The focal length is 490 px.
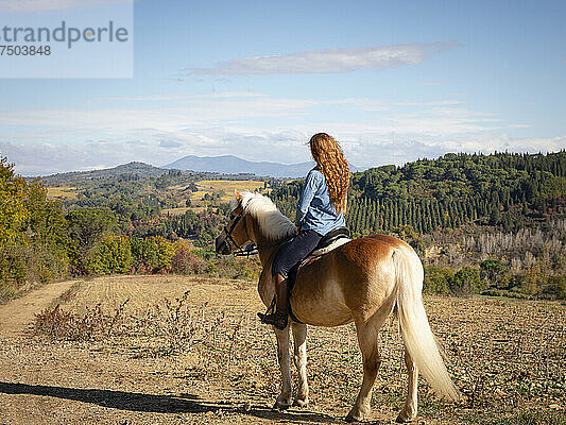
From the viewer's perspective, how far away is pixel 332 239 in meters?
5.92

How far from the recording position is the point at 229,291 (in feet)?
88.5

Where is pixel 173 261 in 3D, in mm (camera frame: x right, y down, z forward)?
(-10213, 4620, 45761)

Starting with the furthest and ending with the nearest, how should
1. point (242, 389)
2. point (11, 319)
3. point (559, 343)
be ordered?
point (11, 319), point (559, 343), point (242, 389)

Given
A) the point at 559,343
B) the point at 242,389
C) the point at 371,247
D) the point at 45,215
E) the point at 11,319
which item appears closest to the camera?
the point at 371,247

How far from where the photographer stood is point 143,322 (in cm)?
1389

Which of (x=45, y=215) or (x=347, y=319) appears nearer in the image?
(x=347, y=319)

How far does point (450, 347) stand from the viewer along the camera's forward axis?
36.6 feet

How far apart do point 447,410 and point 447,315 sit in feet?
41.7

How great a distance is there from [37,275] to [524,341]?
26.7 m

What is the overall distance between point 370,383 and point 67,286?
27.0m

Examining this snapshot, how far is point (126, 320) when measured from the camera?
48.6ft

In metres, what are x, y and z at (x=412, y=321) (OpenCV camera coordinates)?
(1.34, 1.13, 5.02)

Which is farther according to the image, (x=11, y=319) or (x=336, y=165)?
(x=11, y=319)

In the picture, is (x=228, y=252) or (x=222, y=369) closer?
(x=228, y=252)

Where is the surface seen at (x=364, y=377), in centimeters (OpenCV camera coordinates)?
(90, 182, 535)

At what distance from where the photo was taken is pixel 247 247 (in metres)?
7.05

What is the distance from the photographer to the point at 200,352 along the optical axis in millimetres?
10370

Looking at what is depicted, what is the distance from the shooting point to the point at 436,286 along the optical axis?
1513 inches

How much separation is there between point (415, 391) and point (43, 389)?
19.1 feet

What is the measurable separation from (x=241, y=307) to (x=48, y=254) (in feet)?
60.4

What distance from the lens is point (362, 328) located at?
5223 mm

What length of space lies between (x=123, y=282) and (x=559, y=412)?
28594mm
